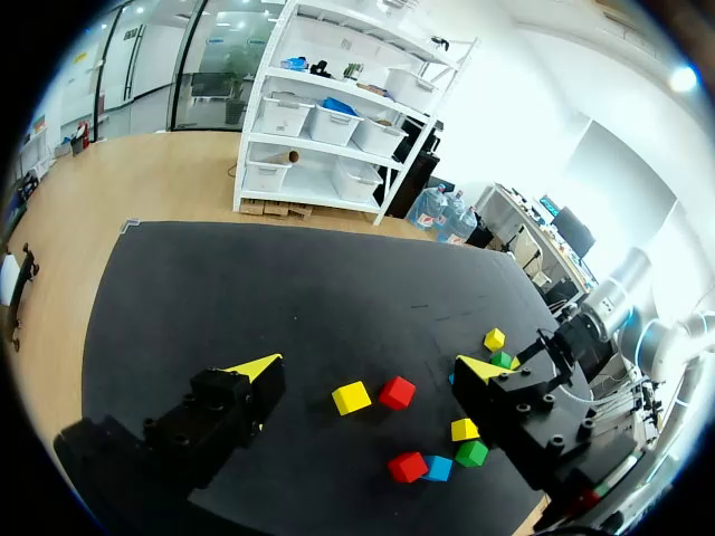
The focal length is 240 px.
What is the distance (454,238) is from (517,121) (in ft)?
6.071

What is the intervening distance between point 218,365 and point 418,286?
1.203 ft

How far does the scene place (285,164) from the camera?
1275mm

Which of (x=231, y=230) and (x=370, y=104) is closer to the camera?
(x=231, y=230)

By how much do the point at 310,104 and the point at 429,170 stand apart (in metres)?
1.143

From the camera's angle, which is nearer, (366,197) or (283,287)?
(283,287)

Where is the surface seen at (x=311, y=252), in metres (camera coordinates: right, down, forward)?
(-0.097, -0.034, 0.392)

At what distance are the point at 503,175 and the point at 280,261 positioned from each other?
3.274 m

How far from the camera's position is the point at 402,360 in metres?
0.324

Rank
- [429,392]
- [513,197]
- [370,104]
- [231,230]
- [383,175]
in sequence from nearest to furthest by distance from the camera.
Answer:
[429,392] < [231,230] < [370,104] < [383,175] < [513,197]

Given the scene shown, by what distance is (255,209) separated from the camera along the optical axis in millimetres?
1455

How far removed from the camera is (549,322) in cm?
62.6

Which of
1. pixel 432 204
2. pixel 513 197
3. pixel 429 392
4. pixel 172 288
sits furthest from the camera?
pixel 513 197

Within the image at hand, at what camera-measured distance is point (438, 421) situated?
0.896 feet

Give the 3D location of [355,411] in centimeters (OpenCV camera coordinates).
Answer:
(-1.5, 16.6, 24.8)

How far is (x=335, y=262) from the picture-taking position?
0.401 m

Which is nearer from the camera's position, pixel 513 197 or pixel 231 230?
pixel 231 230

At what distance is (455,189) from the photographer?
262.6cm

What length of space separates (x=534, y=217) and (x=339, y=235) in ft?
8.900

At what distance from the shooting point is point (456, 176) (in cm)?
251.1

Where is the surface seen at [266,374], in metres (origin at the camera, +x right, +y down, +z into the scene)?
(-0.041, 0.041, 0.083)

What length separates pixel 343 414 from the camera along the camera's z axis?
0.232m

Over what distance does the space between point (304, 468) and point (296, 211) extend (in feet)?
5.329
